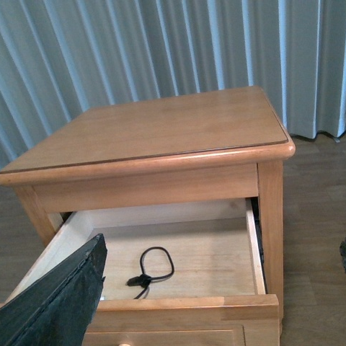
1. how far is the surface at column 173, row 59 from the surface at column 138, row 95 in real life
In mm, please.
About 267 mm.
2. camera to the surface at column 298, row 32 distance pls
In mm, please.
About 1259 mm.
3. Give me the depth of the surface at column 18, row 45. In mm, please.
About 1487 mm.
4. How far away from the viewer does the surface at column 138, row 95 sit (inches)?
About 60.8 in.
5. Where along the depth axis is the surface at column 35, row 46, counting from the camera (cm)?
About 146.9 cm.
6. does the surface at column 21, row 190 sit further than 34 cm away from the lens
Yes.
